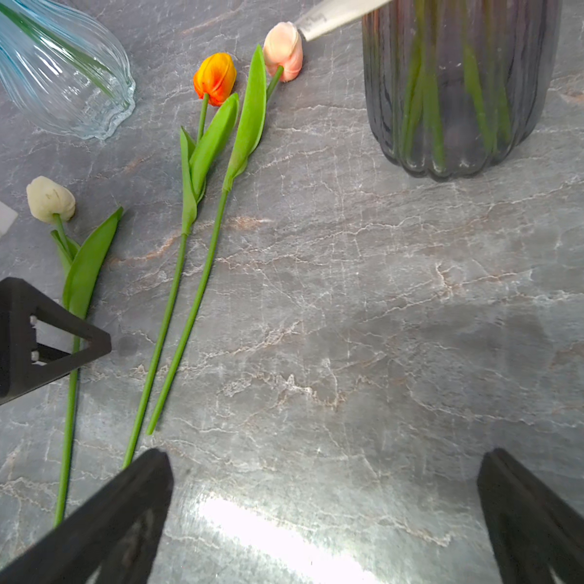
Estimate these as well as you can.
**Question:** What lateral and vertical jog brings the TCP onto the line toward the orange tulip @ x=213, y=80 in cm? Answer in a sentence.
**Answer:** The alignment correction needed for the orange tulip @ x=213, y=80 in the gripper frame is 9.9 centimeters to the left and 10.9 centimeters up.

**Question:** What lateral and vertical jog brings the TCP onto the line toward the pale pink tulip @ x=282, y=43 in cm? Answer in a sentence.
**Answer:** The alignment correction needed for the pale pink tulip @ x=282, y=43 in the gripper frame is 3.6 centimeters to the left and 13.4 centimeters up.

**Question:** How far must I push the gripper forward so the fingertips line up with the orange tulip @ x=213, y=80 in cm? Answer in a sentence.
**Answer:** Ignoring sideways offset, the orange tulip @ x=213, y=80 is ahead of the fingertips along the gripper's axis by 27.4 centimeters.

